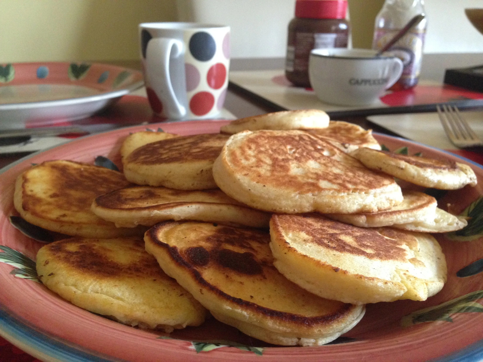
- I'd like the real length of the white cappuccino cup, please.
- Maybe 4.2in.
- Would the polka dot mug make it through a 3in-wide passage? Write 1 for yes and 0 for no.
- 0
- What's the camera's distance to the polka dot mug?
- I'd estimate 26.4in.
